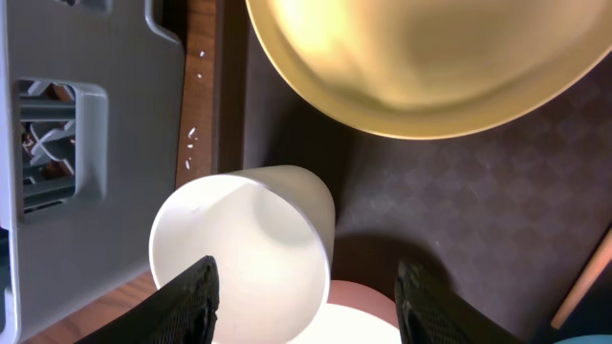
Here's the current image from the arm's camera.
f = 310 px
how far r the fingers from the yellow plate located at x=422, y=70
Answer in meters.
0.131 m in a straight line.
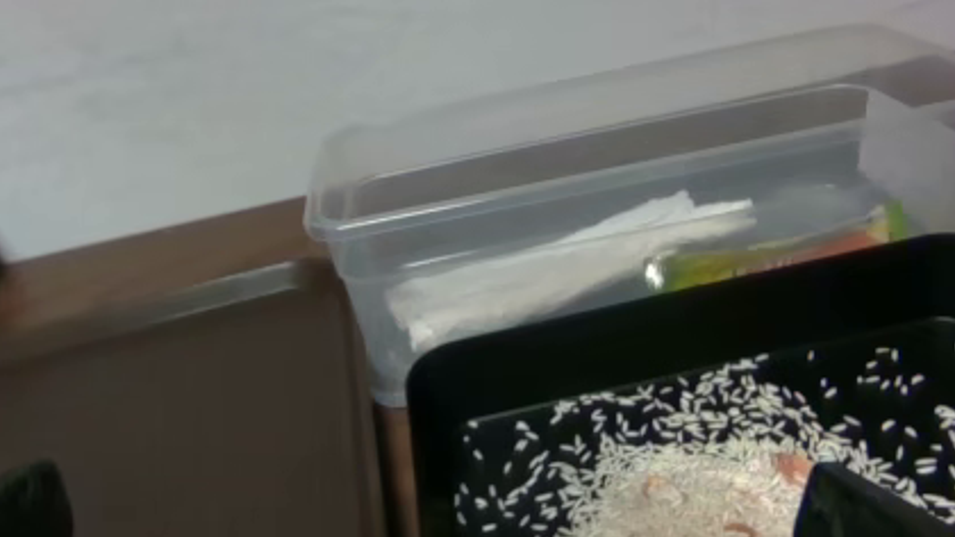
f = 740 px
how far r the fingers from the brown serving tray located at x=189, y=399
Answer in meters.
0.344 m in a straight line.
